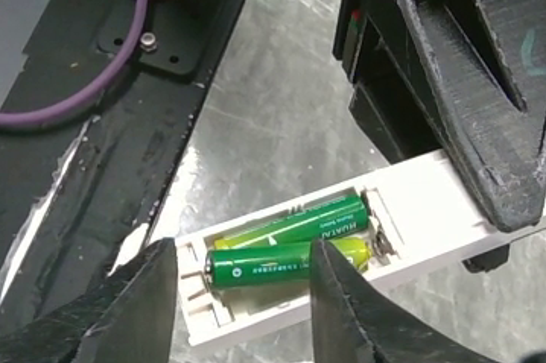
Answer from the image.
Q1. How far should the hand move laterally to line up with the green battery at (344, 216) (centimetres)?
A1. 2.8 centimeters to the right.

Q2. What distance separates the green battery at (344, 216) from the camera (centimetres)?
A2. 16.3 centimeters.

